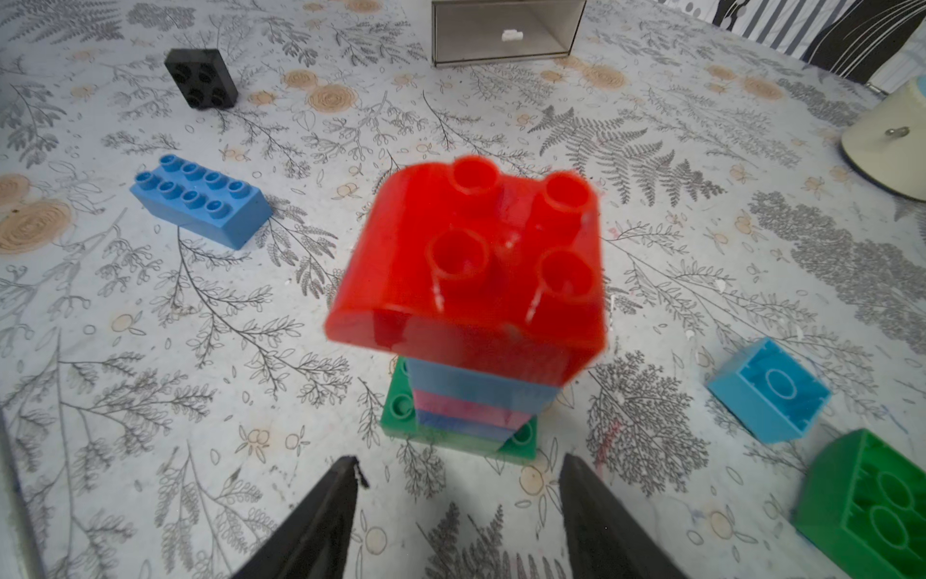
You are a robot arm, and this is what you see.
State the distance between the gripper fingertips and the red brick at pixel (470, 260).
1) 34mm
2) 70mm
2
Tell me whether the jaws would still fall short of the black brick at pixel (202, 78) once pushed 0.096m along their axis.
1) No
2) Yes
2
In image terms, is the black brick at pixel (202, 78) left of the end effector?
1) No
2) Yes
2
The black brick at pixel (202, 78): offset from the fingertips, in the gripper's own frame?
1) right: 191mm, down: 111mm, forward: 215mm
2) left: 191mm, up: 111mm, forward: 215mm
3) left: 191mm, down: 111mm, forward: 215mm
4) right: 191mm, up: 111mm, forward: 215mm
2
